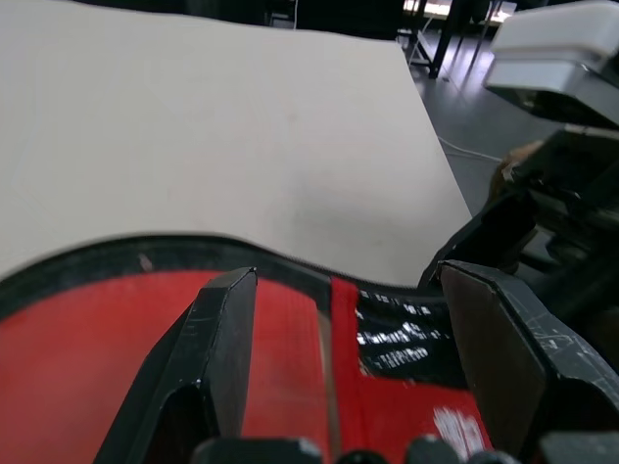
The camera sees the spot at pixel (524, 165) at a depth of 15.9 cm.
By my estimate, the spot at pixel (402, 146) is 29.3 cm from the camera.
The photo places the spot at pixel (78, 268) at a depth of 16.2 cm.
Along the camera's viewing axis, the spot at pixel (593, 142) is 14.0 cm out.
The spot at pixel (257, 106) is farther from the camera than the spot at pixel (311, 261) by 11.7 cm.
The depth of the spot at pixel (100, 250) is 16.9 cm.
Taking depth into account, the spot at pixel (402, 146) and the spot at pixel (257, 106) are 11.8 cm apart.
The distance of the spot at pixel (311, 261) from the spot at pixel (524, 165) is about 10.3 cm.
